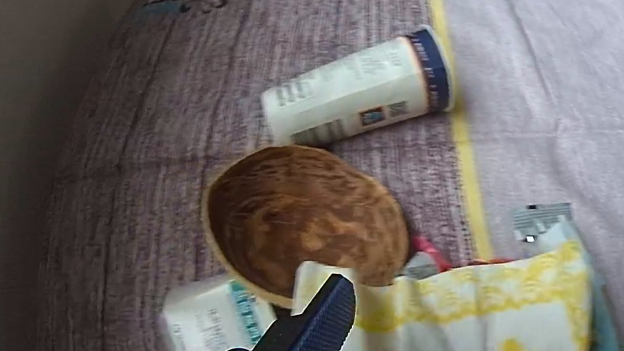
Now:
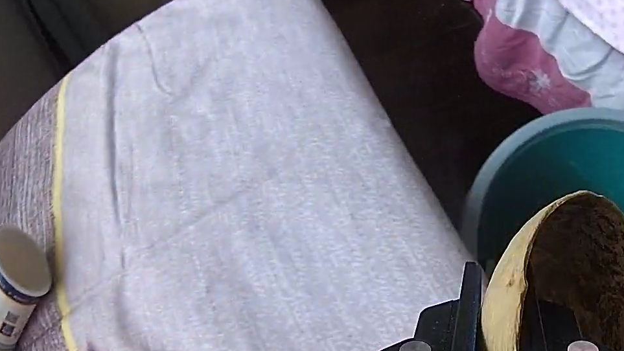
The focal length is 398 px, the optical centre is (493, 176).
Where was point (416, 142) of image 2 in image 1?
hidden
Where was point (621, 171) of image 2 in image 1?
out of view
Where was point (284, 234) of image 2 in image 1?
out of view
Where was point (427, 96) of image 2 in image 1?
hidden
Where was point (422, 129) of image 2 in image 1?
hidden
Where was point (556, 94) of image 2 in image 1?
out of view
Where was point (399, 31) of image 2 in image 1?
hidden
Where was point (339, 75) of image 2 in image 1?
out of view
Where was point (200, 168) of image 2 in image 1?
[621, 98]
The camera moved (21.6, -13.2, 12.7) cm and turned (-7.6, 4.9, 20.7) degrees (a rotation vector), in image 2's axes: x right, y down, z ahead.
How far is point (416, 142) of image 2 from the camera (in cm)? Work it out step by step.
Same point in image 1: hidden, so can't triangulate
Depth ~ 83.4 cm
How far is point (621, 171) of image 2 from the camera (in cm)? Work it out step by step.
Same point in image 1: out of view, so can't triangulate
Depth ~ 36.9 cm
